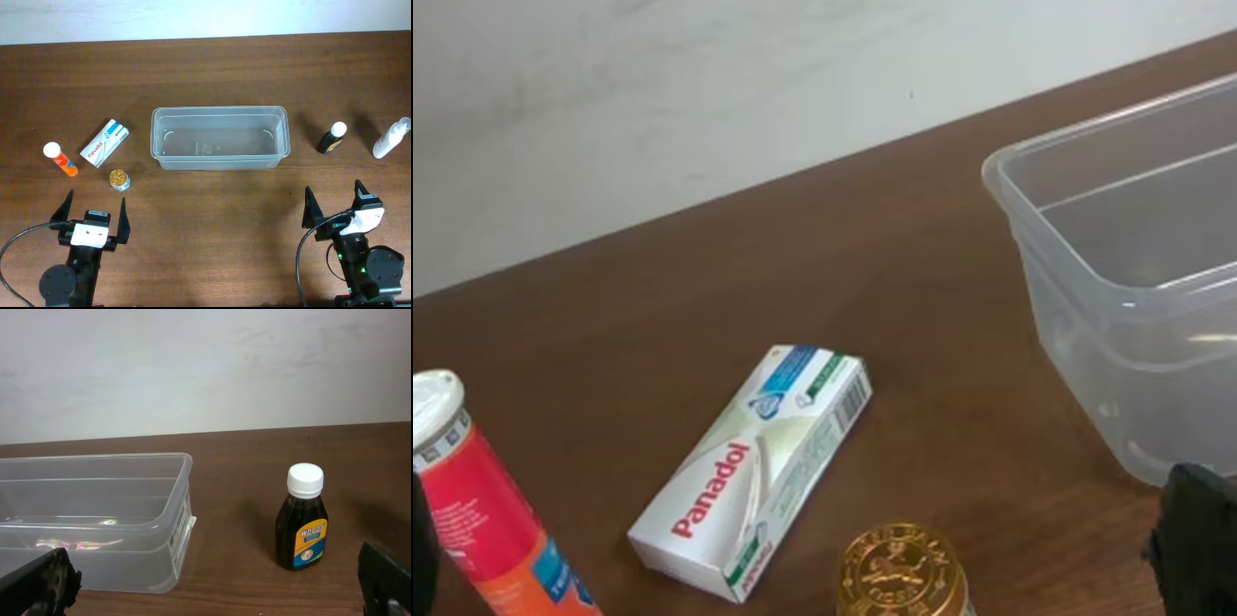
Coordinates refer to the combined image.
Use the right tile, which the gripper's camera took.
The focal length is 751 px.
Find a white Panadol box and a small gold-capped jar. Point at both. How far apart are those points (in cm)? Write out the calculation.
White Panadol box: pixel (750, 469), depth ~ 30.5 cm
Small gold-capped jar: pixel (904, 592), depth ~ 21.0 cm
Offset across the image ~ 5.1 cm
Depth offset = 30.5 - 21.0 = 9.5 cm
Straight-line distance = sqrt(offset across the image**2 + depth offset**2) = sqrt(5.1**2 + 9.5**2) = 10.8 cm
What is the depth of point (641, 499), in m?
0.350
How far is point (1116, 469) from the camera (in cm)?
29.0
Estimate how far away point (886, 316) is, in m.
0.420
